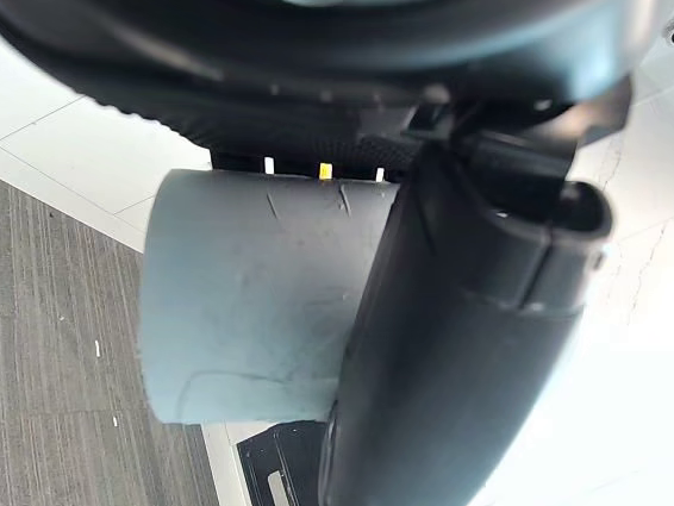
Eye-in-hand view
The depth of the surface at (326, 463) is 3.1 in.
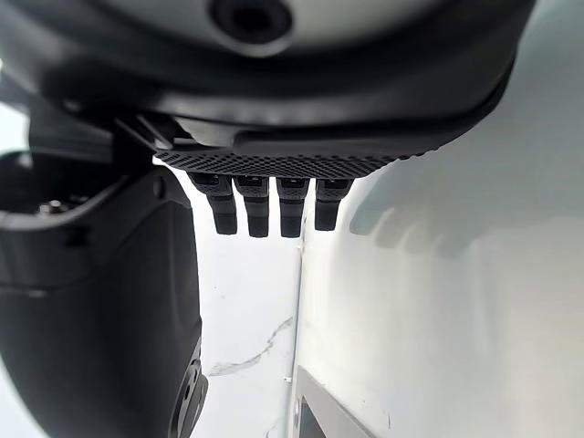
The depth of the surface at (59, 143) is 1.9 in.
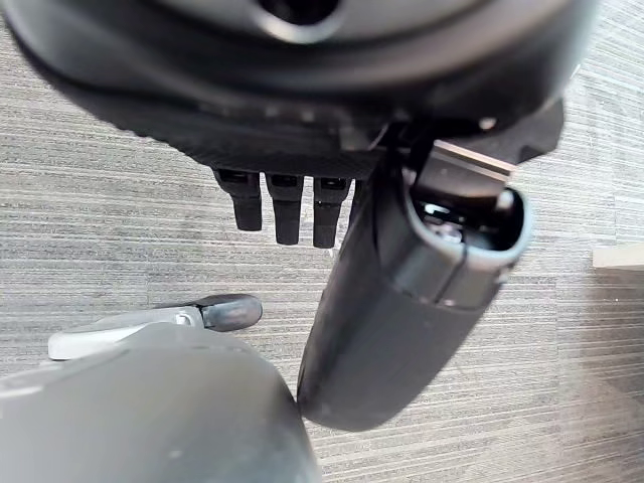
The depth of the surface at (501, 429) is 30.3 in.
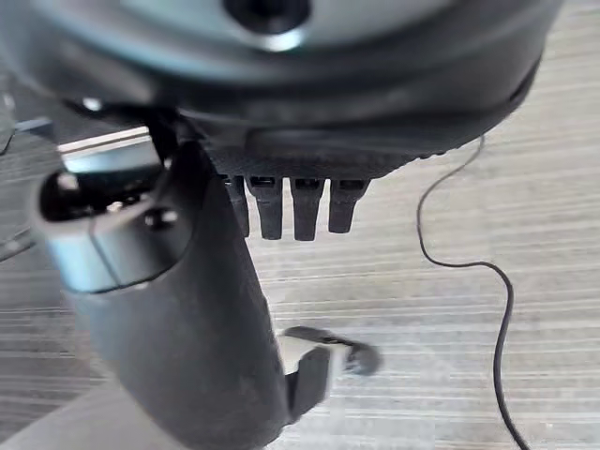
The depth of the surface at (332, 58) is 1.8 in.
